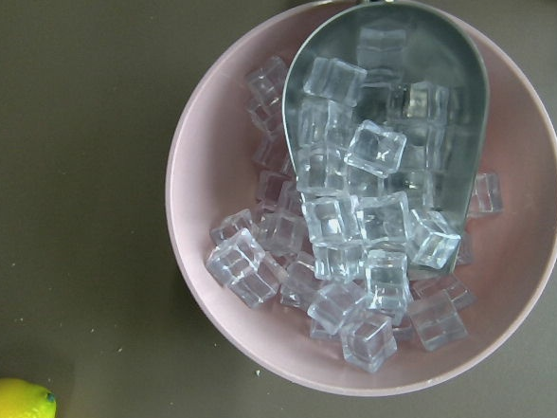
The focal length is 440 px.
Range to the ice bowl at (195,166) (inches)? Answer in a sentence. The ice bowl at (195,166) has a depth from the camera of 9.6 in.
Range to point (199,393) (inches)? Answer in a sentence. Point (199,393) has a depth from the camera of 12.4 in.
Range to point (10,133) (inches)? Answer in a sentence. Point (10,133) has a depth from the camera of 12.6 in.
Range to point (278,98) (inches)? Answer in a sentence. Point (278,98) has a depth from the camera of 9.9 in.
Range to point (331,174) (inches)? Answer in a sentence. Point (331,174) has a depth from the camera of 9.0 in.
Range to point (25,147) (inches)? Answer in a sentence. Point (25,147) has a depth from the camera of 12.6 in.
